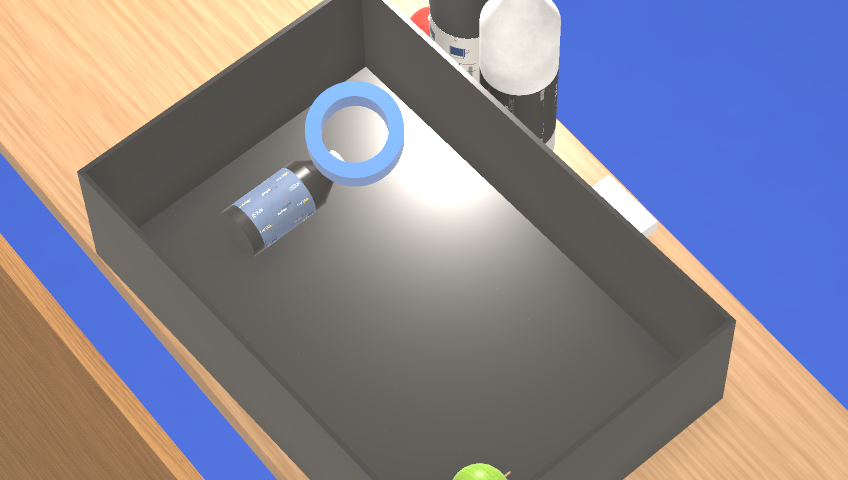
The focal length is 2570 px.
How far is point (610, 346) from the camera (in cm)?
282.4
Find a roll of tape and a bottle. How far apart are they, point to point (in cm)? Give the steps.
Roll of tape: at (347, 99), depth ≈ 286.5 cm
Bottle: at (276, 206), depth ≈ 285.7 cm
Difference in the image plane ≈ 14.3 cm
Depth difference = 286.5 − 285.7 = 0.8 cm
Distance = √(difference in the image plane² + depth difference²) = √(14.3² + 0.8²) = 14.3 cm
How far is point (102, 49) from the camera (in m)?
3.051
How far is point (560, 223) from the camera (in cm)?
284.4
